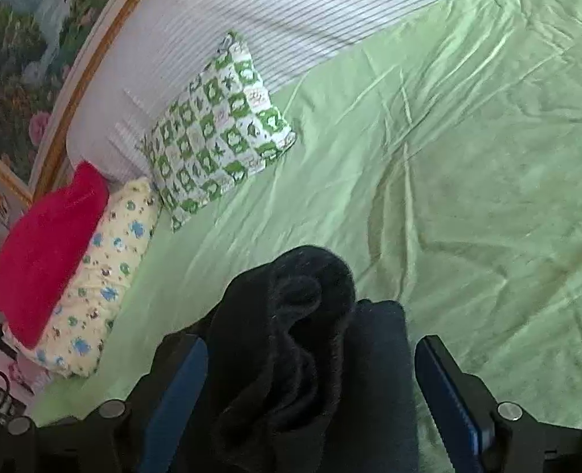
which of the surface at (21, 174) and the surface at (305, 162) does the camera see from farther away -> The surface at (21, 174).
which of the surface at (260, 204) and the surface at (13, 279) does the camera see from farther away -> The surface at (13, 279).
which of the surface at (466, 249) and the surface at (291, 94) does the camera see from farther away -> The surface at (291, 94).
